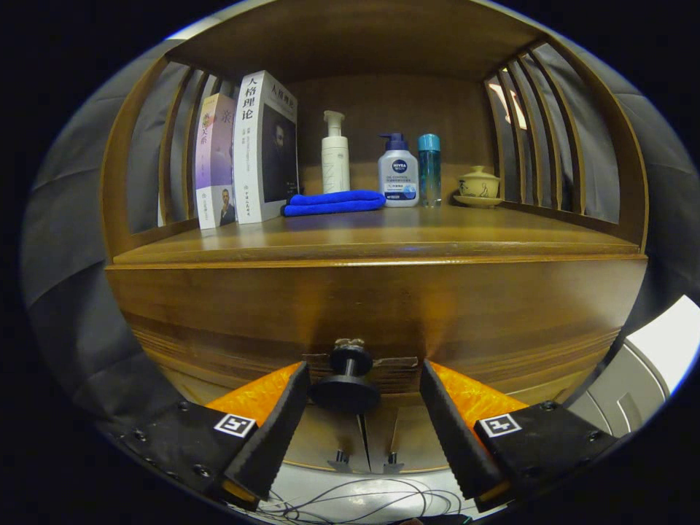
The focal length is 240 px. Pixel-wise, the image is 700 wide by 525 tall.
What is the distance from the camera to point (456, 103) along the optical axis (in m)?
0.395

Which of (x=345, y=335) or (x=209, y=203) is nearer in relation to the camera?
(x=345, y=335)

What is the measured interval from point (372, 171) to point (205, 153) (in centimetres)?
34.0

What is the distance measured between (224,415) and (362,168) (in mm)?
514

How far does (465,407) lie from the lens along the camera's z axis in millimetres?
75

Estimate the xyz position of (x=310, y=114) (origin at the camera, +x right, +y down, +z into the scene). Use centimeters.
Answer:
(-9.9, -38.8, 43.9)

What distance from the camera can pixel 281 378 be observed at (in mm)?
110

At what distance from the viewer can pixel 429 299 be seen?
11.0 centimetres

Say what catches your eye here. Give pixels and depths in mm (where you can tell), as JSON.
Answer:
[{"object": "wooden countertop", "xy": [408, 237]}, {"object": "saucer", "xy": [478, 203], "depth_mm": 374}, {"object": "dark round knob", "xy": [346, 380]}, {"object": "white pump bottle", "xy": [335, 153], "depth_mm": 390}, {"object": "folded blue cloth", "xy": [334, 202], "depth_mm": 350}, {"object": "teal bottle", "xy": [429, 168], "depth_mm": 372}]

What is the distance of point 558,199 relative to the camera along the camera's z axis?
235 millimetres

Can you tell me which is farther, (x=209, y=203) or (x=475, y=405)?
(x=209, y=203)

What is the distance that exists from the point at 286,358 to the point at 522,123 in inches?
20.67

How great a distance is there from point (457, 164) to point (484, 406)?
529 mm

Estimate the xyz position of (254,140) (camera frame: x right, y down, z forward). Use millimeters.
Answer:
(-129, -184, 257)

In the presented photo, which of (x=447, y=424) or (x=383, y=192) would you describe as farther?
(x=383, y=192)

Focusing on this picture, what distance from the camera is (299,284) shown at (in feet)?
0.380

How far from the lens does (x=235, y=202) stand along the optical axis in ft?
0.944

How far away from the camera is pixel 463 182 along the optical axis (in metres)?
0.386
